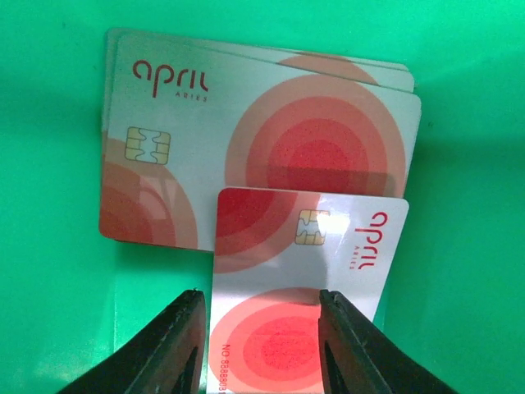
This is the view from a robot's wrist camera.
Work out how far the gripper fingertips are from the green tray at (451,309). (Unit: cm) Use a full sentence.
The gap from the gripper tips to the green tray is around 5.9 centimetres.
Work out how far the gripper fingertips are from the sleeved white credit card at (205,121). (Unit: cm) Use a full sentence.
The gap from the gripper tips to the sleeved white credit card at (205,121) is around 5.7 centimetres.
